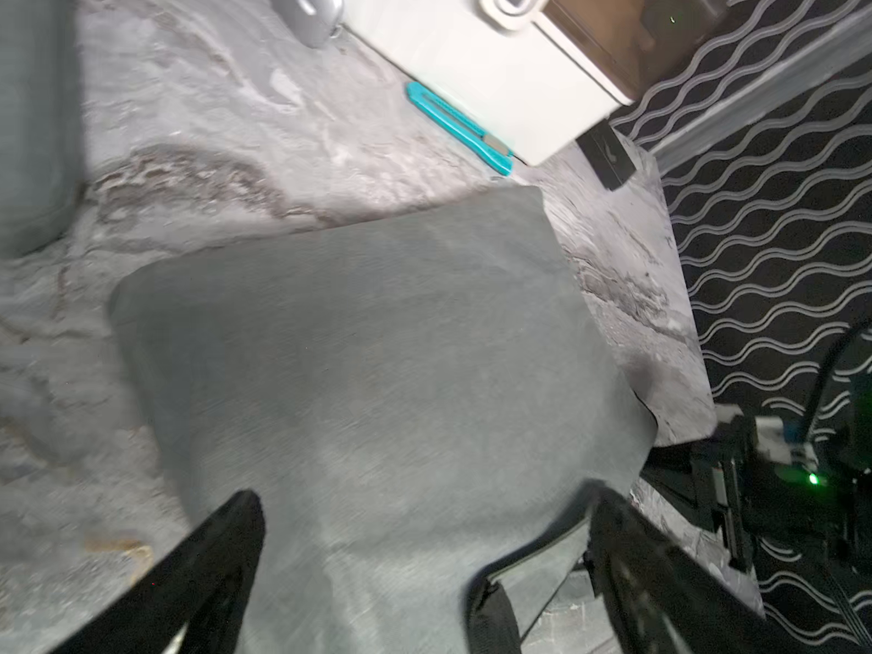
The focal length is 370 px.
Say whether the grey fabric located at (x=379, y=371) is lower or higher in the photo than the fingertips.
In the photo, the grey fabric located at (x=379, y=371) appears higher than the fingertips.

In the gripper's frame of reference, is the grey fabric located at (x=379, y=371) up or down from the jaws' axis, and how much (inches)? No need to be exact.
The gripper should go 2 in down.

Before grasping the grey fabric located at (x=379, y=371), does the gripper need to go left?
yes

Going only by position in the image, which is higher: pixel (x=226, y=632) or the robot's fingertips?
The robot's fingertips are higher in the image.

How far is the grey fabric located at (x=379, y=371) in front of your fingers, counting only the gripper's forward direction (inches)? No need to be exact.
Around 6 in to go.

